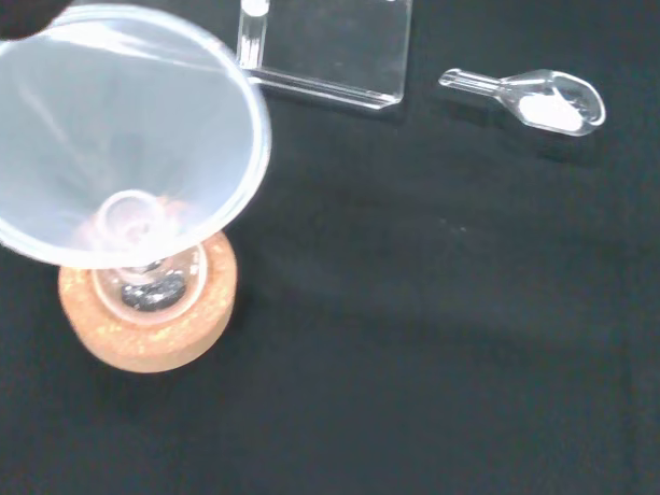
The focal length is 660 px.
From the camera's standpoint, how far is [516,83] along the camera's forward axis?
0.428m

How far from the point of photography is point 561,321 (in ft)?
1.217

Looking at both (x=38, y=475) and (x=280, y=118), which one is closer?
(x=38, y=475)

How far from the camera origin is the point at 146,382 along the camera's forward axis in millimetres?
315

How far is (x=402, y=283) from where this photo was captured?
362mm

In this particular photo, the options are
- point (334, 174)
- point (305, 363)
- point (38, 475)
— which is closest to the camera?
point (38, 475)

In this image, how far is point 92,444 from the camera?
299 mm

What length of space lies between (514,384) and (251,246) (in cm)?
15.8

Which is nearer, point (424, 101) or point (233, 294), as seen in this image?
point (233, 294)

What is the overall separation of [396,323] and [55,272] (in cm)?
17.6

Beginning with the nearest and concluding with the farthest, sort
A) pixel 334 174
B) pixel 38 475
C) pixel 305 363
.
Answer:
pixel 38 475, pixel 305 363, pixel 334 174

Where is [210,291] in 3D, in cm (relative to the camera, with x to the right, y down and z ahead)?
(-5.8, 2.1, 31.7)

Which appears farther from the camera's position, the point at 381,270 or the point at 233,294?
the point at 381,270

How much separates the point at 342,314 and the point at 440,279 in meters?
0.061

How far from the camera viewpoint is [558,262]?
386 millimetres

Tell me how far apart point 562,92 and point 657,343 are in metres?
0.169

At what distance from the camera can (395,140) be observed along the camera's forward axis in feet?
1.313

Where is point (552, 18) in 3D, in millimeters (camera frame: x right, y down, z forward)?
(157, -161, 467)

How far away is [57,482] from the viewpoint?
0.291m

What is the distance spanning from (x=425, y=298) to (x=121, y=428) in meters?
0.168

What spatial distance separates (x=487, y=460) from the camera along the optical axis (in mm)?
331

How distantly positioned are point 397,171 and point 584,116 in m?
0.136

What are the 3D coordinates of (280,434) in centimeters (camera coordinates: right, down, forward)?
(-2.4, 9.0, 31.7)
